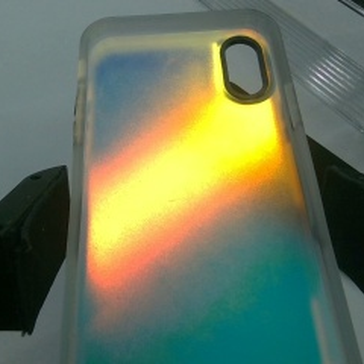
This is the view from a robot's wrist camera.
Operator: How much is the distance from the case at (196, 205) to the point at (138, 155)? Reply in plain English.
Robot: I'd say 0.8 in.
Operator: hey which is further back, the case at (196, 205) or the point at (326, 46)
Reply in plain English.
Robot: I'd go with the point at (326, 46).
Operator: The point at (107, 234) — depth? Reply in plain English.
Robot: I'd estimate 3.2 in.
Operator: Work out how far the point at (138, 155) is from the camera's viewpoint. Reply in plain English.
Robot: 3.6 in.
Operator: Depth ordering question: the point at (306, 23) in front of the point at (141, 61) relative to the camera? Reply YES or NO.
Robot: NO
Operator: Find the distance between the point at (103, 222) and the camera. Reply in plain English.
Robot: About 3.3 in.
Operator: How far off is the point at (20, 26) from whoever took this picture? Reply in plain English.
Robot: 10.0 in.
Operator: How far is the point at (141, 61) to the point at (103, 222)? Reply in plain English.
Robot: Looks like 2.1 in.
